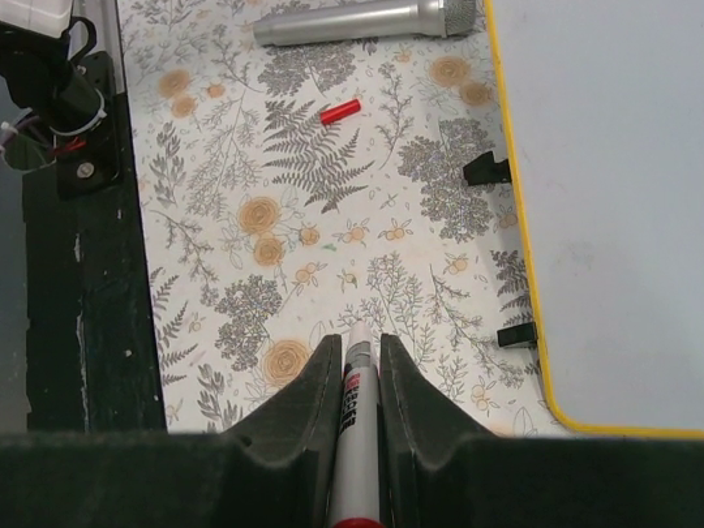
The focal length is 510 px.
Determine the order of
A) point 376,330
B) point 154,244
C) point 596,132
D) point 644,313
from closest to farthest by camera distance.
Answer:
point 644,313
point 596,132
point 376,330
point 154,244

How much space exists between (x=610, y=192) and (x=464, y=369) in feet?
0.535

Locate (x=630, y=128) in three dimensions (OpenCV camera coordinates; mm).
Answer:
(178, -86, 322)

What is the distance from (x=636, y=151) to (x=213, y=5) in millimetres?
523

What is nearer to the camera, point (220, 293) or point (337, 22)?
point (220, 293)

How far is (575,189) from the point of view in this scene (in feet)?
1.137

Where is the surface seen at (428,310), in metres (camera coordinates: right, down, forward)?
(0.062, 0.038, 0.413)

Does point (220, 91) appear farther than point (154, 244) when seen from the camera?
Yes

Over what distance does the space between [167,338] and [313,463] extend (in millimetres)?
411

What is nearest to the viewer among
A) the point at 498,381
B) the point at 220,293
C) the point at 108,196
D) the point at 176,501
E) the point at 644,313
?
the point at 176,501

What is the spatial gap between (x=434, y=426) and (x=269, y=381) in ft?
1.138

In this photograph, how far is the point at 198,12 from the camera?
62.7cm

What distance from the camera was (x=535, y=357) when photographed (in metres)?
0.381

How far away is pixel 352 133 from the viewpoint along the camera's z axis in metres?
0.504

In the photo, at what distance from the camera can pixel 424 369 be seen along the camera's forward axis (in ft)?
1.292

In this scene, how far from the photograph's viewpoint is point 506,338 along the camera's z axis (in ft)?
1.197

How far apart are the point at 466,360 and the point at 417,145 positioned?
20.9cm

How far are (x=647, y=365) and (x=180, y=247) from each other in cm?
39.4

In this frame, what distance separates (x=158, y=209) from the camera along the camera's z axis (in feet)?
1.674

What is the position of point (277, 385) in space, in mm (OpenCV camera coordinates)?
(-60, 98, 411)

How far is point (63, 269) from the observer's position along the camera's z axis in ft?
1.648

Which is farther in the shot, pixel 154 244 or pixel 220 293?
pixel 154 244

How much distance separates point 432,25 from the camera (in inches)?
20.20
